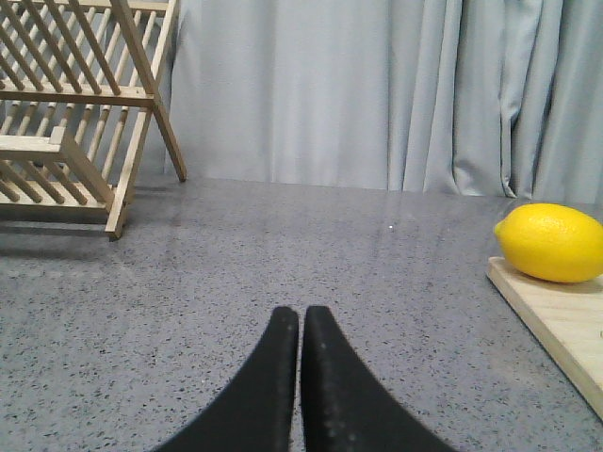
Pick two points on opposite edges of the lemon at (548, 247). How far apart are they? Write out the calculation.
Real span ~ 6.3 cm
Edges: (548, 203), (548, 280)
Span in the image = 280 - 203 = 77 px
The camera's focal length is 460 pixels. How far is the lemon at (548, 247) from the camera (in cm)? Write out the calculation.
Depth = focal length * real span / span in the image = 460 * 6.3 / 77 = 37.6 cm
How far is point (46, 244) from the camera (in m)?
0.47
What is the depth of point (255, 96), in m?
0.76
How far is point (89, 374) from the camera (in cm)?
27.8
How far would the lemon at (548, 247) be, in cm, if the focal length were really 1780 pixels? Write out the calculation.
Depth = focal length * real span / span in the image = 1780 * 6.3 / 77 = 145.6 cm
